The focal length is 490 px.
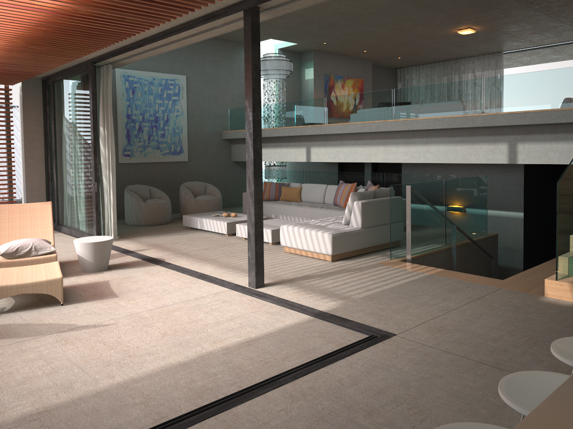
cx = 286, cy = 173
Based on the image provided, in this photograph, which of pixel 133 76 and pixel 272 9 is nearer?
pixel 272 9

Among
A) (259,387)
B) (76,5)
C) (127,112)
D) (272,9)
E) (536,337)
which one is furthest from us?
(127,112)

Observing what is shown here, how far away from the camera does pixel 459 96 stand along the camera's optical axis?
7998mm

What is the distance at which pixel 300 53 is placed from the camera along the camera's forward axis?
14.4 meters

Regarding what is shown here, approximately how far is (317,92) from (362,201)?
791 centimetres

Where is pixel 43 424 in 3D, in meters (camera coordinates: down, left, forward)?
(1.37, 1.32, 2.69)

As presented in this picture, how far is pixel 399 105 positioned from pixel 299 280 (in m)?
4.51

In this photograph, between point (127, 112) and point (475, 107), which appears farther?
point (127, 112)

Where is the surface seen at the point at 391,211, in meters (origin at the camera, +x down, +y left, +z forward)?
(0.50, -1.37, 6.47)

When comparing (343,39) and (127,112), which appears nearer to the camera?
(127,112)

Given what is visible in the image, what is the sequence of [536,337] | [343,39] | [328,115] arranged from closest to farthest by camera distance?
[536,337] < [328,115] < [343,39]

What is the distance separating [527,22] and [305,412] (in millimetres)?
11149

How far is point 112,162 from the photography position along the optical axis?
830 centimetres

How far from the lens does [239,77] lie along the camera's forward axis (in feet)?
42.4

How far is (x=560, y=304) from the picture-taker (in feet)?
14.9

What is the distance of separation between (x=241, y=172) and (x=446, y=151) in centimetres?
614

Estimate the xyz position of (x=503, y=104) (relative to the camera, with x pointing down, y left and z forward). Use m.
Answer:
(-1.03, -3.28, 7.47)

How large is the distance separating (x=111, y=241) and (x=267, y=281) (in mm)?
2132

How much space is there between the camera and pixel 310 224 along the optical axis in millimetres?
6880

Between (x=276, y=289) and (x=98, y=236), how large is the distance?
105 inches

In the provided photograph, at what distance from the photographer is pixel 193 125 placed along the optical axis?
39.4 ft

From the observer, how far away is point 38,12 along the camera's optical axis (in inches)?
179

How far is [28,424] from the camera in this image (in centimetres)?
269
